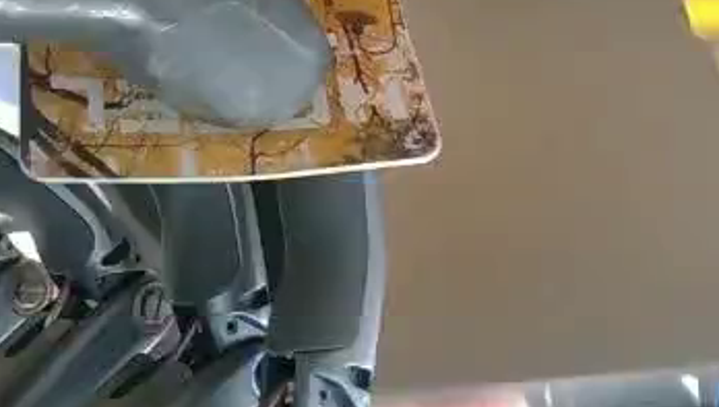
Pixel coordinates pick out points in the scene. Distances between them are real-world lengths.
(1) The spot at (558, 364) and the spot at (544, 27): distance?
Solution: 13.5 cm
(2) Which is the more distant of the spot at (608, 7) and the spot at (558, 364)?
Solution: The spot at (608, 7)
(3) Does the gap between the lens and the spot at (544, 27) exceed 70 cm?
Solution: No
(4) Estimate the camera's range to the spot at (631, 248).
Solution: 31.5 cm
